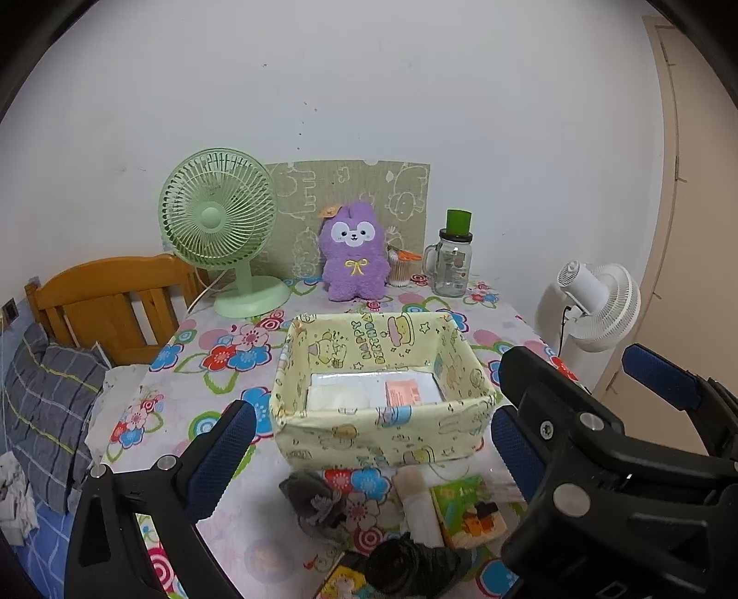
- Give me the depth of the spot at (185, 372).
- 14.6 in
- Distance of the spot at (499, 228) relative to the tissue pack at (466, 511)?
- 27.3 in
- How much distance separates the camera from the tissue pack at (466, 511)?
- 7.8 in
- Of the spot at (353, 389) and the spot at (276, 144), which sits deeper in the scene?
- the spot at (276, 144)
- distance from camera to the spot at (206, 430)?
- 11.3 in
